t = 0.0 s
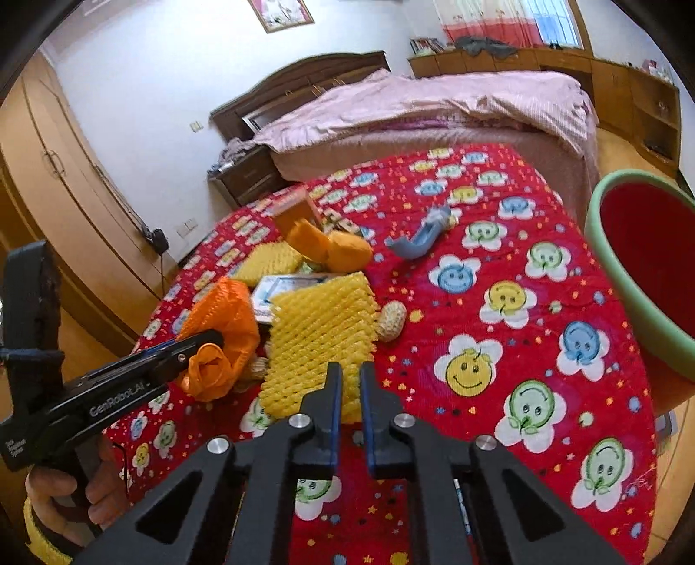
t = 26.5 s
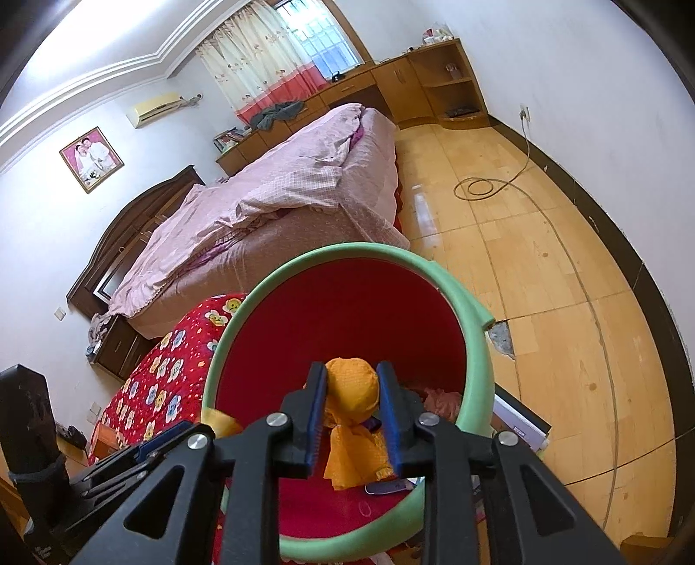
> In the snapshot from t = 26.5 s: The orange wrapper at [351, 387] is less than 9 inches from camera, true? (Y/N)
Y
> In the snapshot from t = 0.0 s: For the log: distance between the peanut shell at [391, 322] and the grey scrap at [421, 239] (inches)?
3 inches
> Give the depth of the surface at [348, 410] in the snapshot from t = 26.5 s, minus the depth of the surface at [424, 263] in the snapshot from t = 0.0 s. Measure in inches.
-3 inches
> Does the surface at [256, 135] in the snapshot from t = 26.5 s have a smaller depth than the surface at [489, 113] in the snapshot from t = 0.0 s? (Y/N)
N
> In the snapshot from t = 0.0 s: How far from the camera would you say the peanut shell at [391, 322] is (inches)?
7 inches
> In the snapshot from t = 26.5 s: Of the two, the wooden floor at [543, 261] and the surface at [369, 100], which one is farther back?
The surface at [369, 100]
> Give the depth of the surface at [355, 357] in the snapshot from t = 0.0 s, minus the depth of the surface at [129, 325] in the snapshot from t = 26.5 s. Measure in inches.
-53 inches
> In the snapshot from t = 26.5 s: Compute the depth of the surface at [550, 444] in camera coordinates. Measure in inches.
17 inches
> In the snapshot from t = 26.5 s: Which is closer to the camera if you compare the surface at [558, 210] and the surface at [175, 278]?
The surface at [558, 210]
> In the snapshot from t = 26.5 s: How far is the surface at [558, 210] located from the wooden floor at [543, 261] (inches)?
13 inches
